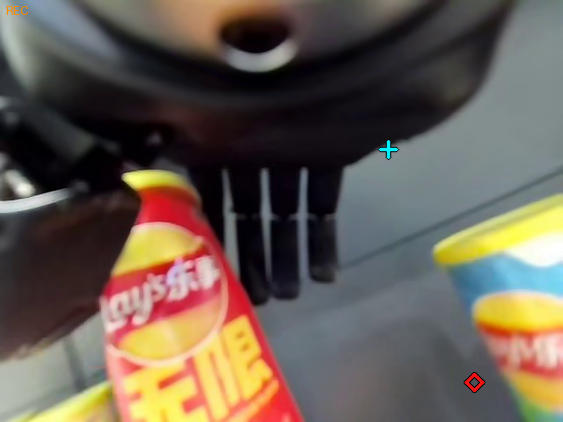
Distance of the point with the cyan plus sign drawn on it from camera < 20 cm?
No
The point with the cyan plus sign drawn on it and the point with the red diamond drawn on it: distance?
About 20.7 cm
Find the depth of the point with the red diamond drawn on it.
About 21.0 cm
